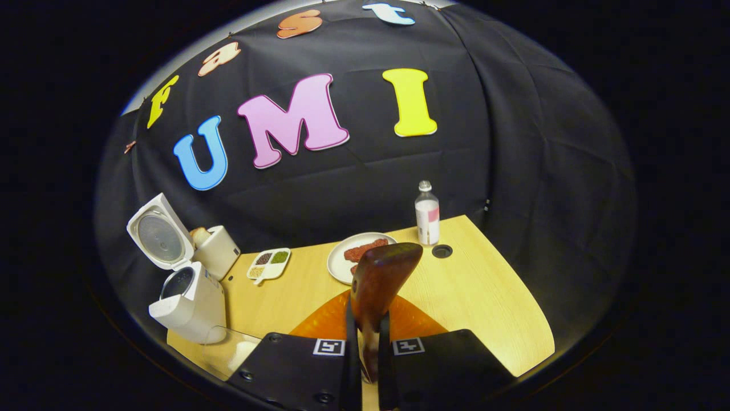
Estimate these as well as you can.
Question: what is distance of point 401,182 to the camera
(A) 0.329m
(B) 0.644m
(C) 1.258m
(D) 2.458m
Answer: (B)

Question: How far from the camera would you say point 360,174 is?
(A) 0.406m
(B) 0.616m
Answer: (B)

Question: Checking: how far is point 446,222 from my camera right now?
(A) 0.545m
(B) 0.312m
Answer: (A)

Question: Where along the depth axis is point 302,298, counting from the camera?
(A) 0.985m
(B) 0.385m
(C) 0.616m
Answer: (B)

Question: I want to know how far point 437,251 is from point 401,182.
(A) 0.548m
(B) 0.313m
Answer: (B)

